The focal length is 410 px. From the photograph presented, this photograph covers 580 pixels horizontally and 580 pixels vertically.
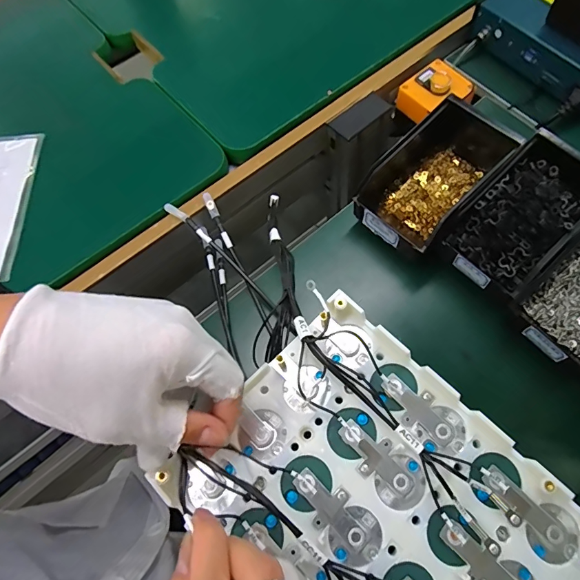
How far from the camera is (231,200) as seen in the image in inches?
20.35

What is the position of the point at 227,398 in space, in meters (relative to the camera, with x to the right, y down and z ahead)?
(-0.035, 0.063, 0.244)

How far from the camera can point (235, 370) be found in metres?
0.245

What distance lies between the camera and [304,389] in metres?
0.286

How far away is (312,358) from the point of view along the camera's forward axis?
0.962 feet

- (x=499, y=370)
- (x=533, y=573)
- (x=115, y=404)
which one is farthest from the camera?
(x=499, y=370)

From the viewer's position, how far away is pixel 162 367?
0.213m

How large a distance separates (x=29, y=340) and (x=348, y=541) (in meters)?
0.205

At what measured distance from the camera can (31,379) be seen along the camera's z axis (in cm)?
19.7

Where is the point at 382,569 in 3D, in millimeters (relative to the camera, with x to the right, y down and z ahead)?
(55, 166, 238)

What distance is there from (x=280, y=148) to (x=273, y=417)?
35.1 centimetres

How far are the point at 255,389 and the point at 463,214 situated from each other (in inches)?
11.28

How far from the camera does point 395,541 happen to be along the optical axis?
243mm

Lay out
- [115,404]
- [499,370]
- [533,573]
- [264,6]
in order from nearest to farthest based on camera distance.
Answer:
[115,404] < [533,573] < [499,370] < [264,6]

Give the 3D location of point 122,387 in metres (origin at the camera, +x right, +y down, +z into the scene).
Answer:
(-0.079, 0.047, 0.206)

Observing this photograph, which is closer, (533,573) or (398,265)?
(533,573)

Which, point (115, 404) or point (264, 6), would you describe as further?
point (264, 6)

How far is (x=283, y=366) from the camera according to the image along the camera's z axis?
29.6 centimetres

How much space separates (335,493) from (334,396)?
0.061 metres

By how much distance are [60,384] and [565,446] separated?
453 mm

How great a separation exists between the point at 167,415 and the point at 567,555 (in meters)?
0.248

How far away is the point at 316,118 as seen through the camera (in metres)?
0.531

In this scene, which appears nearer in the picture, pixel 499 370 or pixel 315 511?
pixel 315 511
